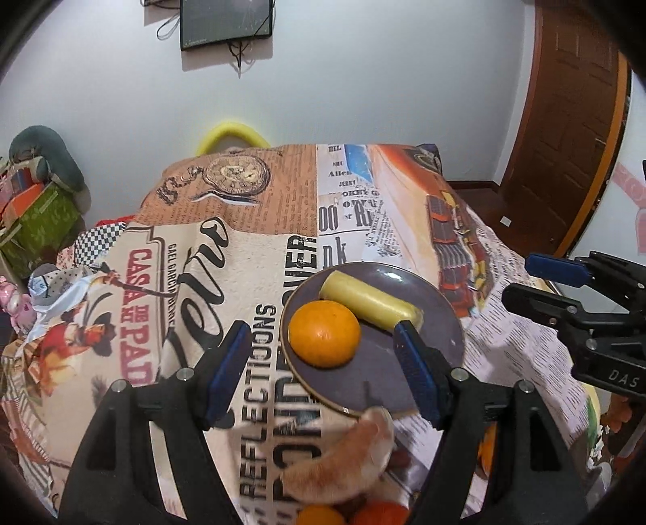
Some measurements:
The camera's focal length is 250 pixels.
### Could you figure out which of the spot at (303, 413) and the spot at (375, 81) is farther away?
the spot at (375, 81)

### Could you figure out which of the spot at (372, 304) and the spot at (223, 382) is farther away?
the spot at (372, 304)

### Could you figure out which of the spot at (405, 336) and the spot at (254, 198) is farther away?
the spot at (254, 198)

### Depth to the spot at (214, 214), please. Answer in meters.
0.339 meters

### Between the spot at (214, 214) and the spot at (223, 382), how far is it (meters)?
0.314 meters

